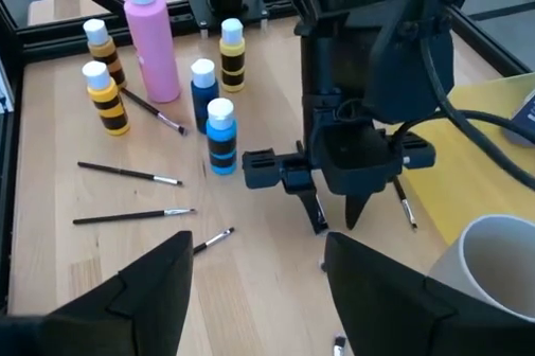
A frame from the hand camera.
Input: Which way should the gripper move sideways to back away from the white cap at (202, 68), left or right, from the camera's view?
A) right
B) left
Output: A
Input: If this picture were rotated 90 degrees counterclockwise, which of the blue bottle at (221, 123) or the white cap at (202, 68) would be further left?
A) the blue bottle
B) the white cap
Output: B
